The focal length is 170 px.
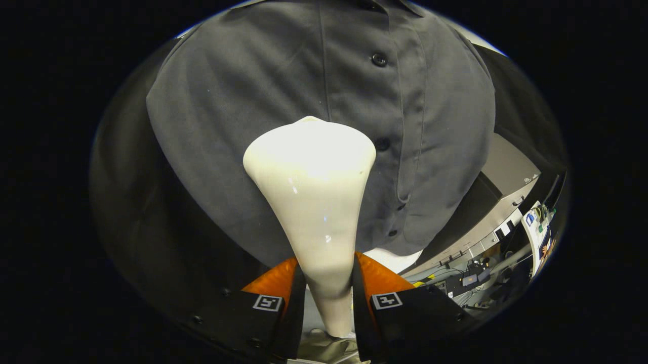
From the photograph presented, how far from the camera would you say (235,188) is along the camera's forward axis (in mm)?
159

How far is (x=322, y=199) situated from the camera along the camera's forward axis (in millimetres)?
114

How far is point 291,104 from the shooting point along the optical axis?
0.380ft

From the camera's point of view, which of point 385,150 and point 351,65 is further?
point 385,150

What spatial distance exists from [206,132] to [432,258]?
24.70 inches

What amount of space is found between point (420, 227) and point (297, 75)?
337 millimetres

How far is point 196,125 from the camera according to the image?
0.108 metres

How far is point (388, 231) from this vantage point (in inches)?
10.33

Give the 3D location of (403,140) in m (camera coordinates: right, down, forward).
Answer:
(0.080, -0.059, 0.157)

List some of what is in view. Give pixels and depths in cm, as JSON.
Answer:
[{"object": "plain dark-grey shirt", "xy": [243, 86], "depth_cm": 9.5}]

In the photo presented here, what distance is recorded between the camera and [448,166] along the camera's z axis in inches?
7.65

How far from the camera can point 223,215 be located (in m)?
0.176

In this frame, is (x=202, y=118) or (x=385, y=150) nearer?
(x=202, y=118)

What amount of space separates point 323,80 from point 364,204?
0.168 metres

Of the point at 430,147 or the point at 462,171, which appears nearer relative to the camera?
the point at 430,147

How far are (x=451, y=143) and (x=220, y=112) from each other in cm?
26.9

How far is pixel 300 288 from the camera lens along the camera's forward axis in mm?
87

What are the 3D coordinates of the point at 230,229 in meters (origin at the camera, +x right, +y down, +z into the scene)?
(-0.135, 0.064, 0.191)
